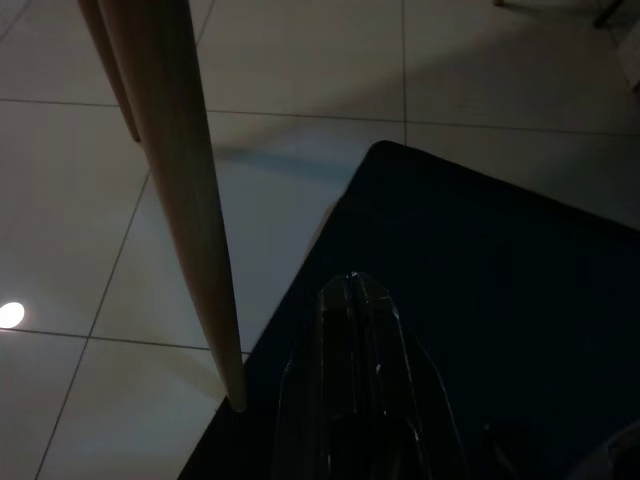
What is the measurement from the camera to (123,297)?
0.753 m

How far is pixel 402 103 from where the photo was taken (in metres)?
0.981

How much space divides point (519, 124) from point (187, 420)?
96.1cm

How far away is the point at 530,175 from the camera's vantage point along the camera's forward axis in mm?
882

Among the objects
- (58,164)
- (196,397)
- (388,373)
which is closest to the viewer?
(388,373)

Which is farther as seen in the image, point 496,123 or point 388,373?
point 496,123

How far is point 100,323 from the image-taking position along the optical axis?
728 millimetres

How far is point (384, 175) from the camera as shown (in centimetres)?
87.9

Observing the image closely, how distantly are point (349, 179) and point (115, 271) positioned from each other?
20.67 inches

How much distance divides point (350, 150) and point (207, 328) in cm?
62.7

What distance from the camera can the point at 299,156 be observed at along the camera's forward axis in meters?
0.909

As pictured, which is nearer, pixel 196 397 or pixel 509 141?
pixel 196 397

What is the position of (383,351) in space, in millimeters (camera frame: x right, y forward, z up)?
(12, 73, -21)

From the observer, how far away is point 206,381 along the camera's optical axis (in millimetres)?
675

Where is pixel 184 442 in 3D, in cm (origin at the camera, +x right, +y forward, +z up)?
(-22.2, 63.2, -33.1)

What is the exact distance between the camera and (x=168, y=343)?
2.323 ft

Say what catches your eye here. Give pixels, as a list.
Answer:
- wooden table leg [185,189]

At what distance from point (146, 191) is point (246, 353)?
1.419 feet
